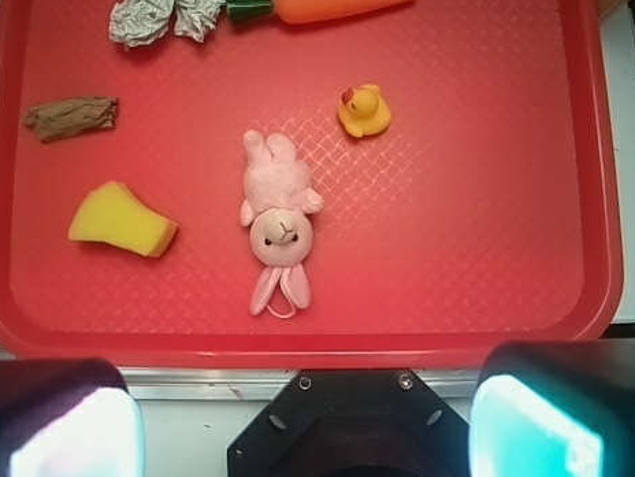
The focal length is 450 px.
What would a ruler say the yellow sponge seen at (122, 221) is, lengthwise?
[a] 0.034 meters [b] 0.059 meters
b
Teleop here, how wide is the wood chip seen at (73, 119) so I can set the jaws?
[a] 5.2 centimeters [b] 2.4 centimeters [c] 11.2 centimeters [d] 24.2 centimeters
b
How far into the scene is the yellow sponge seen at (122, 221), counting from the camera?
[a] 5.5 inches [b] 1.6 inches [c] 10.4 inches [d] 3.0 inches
c
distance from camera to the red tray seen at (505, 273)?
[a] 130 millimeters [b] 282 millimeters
b
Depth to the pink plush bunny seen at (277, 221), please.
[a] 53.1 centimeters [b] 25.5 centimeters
b
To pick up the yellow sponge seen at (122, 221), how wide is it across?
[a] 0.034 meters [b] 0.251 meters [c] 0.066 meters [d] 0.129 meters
a
